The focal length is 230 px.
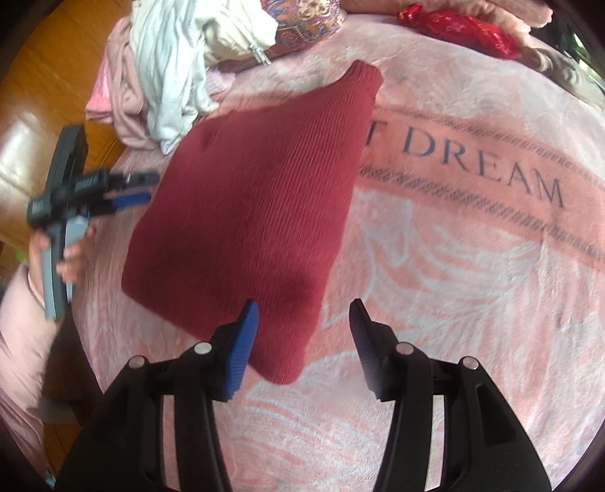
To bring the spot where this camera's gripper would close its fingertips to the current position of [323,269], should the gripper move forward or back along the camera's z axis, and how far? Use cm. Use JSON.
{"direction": "forward", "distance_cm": 5.2}

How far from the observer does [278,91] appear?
0.317 m

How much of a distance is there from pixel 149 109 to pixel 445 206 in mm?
591

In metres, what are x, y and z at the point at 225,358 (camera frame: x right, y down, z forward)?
(-0.029, 0.040, 0.075)

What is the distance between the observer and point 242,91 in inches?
14.35

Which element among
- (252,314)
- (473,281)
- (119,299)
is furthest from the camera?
(119,299)

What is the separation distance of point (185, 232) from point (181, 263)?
29mm

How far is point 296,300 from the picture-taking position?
0.561 feet

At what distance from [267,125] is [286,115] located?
0.021 metres

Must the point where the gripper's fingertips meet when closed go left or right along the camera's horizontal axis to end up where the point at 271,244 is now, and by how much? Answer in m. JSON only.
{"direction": "left", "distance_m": 0.025}

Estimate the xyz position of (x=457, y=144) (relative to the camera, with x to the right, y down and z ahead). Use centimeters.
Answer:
(16.2, -11.1, 18.8)

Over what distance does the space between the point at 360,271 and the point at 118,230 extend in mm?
483

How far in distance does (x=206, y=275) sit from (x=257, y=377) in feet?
0.349

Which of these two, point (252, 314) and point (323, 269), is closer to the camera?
point (252, 314)

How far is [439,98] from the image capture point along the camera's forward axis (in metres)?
0.214

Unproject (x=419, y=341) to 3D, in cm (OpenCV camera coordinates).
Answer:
(9.6, 7.7, 16.5)

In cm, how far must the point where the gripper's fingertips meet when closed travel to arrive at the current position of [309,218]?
7.3

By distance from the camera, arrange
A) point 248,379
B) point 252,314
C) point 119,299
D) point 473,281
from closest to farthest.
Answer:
1. point 252,314
2. point 473,281
3. point 248,379
4. point 119,299

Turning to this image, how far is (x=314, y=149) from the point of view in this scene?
173 millimetres

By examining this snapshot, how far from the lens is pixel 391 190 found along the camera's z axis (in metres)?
0.211

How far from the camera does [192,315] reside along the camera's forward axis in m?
0.183

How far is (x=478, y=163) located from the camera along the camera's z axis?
0.569 ft

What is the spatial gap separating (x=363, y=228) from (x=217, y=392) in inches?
7.19

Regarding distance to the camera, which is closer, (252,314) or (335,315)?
(252,314)

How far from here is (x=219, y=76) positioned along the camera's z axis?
36.1cm

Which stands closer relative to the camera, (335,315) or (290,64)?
(335,315)

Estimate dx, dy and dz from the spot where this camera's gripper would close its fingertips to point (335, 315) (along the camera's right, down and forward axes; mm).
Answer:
(26, 22, 69)
